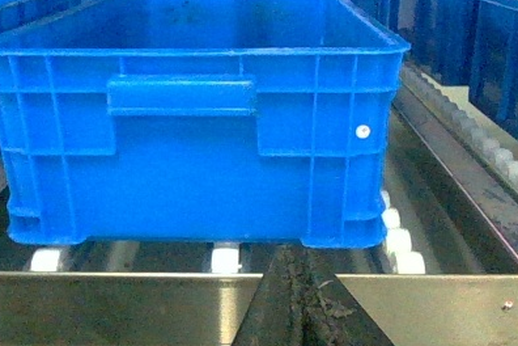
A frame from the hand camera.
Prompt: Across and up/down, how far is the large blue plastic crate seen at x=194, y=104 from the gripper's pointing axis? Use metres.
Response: 0.046 m left / 0.084 m down

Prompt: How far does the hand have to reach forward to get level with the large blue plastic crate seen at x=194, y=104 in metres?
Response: 0.251 m

